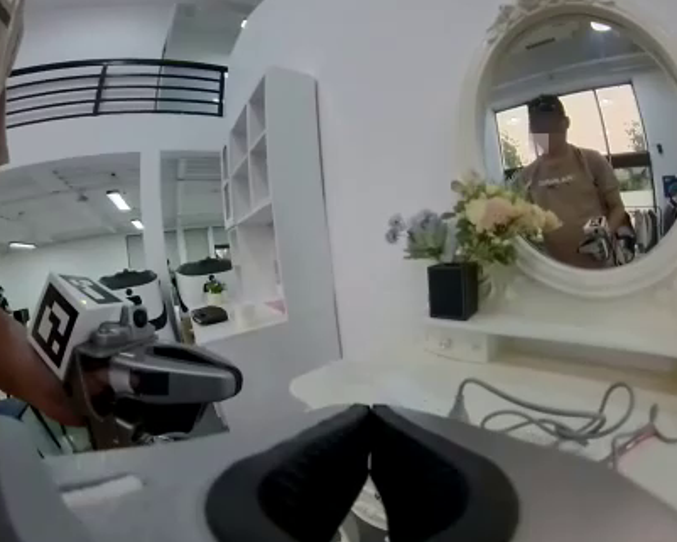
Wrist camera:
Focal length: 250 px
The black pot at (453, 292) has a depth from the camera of 20.1 inches.
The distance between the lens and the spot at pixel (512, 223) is 16.0 inches.
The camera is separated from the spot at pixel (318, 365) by 47.7 inches.
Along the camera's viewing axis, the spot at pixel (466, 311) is 19.7 inches out.
